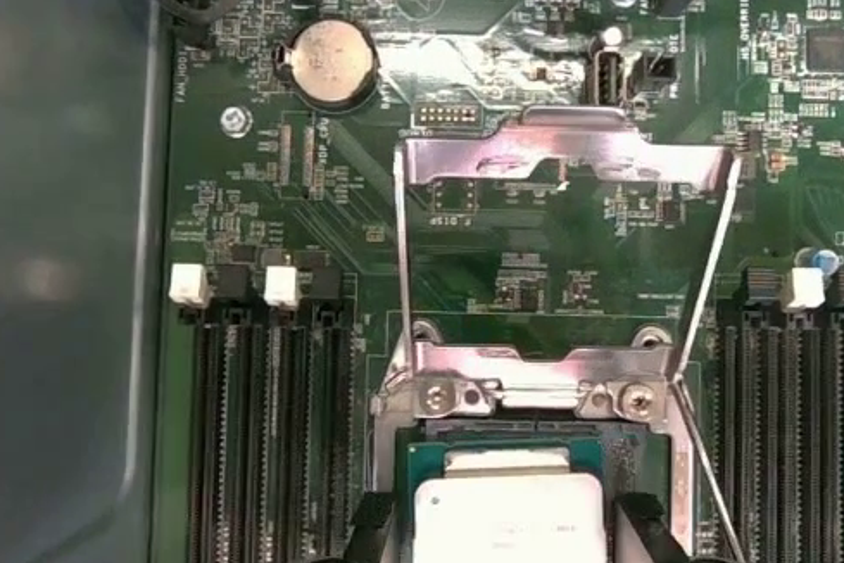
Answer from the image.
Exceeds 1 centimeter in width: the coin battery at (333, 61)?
yes
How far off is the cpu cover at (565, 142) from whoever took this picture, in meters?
roughly 0.118 meters
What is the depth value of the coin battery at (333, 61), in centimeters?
roughly 16.3 centimeters
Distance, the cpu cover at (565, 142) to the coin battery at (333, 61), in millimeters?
roughly 72 millimeters
